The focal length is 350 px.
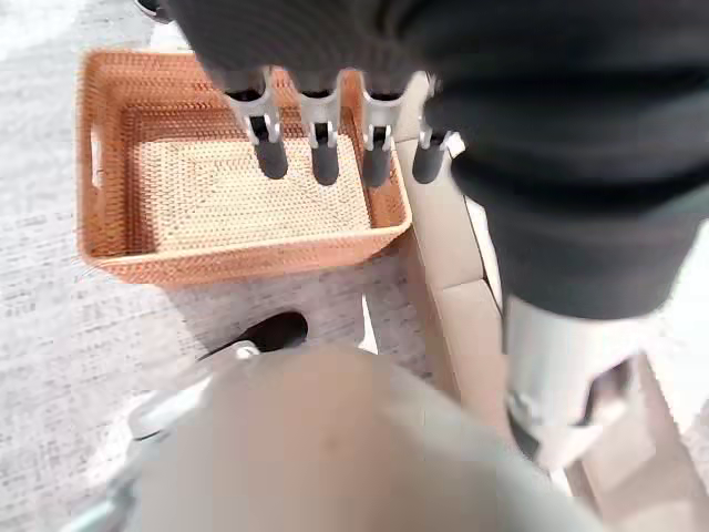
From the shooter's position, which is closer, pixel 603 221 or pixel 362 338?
pixel 603 221

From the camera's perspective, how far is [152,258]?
0.440 metres

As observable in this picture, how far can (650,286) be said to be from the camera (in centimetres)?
8.9

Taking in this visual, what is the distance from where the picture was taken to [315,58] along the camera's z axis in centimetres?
7.6

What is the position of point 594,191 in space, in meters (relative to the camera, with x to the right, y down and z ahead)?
(0.043, -0.017, 0.064)

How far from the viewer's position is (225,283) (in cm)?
62.6

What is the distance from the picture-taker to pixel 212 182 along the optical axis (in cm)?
55.6

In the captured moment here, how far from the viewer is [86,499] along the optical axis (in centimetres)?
51.7

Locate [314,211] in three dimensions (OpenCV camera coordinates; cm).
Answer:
(-8.2, -12.8, 59.4)

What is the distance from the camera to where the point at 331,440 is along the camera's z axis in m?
0.160

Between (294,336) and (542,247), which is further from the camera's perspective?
(294,336)

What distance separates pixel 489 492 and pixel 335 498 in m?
0.057

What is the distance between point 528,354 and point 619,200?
0.080m

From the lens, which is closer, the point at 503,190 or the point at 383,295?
the point at 503,190

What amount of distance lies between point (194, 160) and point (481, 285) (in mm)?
483

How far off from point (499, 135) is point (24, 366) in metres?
0.742

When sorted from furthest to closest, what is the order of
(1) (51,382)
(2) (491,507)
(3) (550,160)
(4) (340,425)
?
(1) (51,382), (4) (340,425), (2) (491,507), (3) (550,160)

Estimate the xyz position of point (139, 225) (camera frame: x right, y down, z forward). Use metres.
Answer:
(-0.339, -0.091, 0.527)

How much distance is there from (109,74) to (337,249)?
0.395m

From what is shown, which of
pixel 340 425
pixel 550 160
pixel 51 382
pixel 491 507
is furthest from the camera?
pixel 51 382

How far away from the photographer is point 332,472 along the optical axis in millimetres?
144

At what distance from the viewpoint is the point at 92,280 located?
582mm

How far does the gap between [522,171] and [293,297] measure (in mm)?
599
